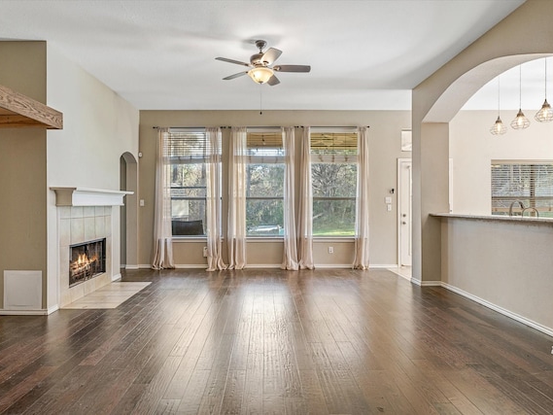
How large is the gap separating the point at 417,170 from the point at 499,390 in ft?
12.5

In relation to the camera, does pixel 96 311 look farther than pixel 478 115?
No

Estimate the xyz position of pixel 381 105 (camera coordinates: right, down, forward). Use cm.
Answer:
(183, -179, 691)

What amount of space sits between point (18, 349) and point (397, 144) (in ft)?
21.1

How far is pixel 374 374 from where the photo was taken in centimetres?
263

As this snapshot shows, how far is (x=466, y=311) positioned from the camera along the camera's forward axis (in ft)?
14.0

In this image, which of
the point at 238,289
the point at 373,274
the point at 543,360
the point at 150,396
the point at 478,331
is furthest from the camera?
the point at 373,274

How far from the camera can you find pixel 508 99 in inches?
265

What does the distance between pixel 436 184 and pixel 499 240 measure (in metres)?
1.51

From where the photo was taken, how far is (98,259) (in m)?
5.44

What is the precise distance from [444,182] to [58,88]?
202 inches

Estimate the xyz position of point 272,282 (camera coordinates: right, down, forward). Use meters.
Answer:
(-0.06, 1.12, 5.88)

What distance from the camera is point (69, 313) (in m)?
4.11

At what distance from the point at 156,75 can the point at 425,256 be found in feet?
14.8

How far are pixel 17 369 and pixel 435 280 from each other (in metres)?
5.05

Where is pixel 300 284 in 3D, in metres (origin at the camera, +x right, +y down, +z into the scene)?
(0.35, 1.13, 5.76)

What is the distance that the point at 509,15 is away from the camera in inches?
144

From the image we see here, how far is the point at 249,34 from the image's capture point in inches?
159

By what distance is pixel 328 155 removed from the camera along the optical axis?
23.8 feet

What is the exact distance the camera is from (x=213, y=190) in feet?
23.0

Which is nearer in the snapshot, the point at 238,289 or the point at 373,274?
the point at 238,289

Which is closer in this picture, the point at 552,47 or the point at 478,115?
the point at 552,47

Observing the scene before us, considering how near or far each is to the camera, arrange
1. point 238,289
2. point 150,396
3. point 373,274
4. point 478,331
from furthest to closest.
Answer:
1. point 373,274
2. point 238,289
3. point 478,331
4. point 150,396
